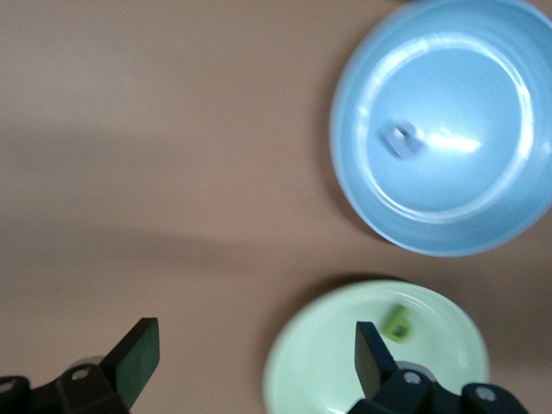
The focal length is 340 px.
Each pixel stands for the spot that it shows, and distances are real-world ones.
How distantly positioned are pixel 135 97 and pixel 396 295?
27.1 cm

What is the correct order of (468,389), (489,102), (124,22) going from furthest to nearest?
(489,102) → (124,22) → (468,389)

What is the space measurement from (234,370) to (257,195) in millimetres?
166

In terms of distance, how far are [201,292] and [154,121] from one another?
0.148 meters

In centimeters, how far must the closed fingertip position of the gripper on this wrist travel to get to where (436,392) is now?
8.6

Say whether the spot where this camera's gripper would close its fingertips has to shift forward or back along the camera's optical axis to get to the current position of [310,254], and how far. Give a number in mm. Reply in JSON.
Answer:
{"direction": "forward", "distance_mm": 126}

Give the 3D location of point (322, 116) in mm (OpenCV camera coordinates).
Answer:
(35, -76, 267)

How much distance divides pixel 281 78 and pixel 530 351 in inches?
13.66

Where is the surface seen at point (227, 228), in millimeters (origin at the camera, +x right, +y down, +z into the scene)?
(-43, 15, 281)

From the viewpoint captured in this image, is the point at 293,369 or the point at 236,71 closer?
the point at 236,71

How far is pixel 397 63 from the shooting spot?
0.259m

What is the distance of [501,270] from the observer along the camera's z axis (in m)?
0.304

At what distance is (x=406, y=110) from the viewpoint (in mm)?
266

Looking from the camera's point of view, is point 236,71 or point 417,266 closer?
point 236,71

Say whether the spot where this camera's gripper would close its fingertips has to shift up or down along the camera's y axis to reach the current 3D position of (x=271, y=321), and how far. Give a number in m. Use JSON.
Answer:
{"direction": "down", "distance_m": 0.037}

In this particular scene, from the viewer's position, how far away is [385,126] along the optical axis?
10.48 inches

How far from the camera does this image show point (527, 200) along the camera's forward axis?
27.8 cm

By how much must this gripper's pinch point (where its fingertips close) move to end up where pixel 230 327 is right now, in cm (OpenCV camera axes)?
(-3.3, 4.2, 13.5)

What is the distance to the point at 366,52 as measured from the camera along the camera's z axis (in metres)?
0.249

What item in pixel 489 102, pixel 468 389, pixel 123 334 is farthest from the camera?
pixel 123 334

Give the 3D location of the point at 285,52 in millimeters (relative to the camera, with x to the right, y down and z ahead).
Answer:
(6, -122, 256)

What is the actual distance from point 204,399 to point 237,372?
43 mm

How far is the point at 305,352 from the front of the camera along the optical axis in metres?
0.303

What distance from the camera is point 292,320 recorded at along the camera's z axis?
30.3 cm

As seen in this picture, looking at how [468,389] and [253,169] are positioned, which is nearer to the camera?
[468,389]

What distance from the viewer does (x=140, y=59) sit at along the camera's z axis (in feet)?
0.824

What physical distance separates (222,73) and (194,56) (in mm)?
25
